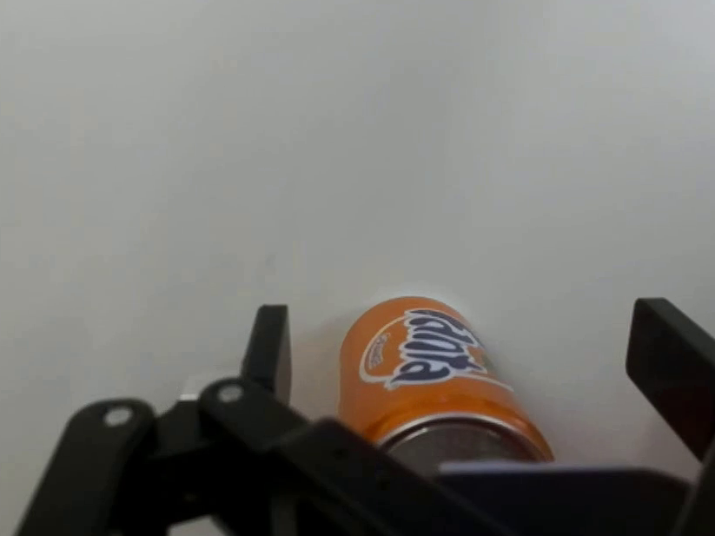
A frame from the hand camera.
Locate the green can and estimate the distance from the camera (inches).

I can't tell, because I don't see any green can.

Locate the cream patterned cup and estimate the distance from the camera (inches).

I don't see a cream patterned cup.

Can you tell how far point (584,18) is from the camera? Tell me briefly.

Relative to the camera, point (584,18) sits at a depth of 9 in.

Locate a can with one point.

(422,357)

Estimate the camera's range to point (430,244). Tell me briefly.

The distance between the lens and point (430,244) is 10 in.

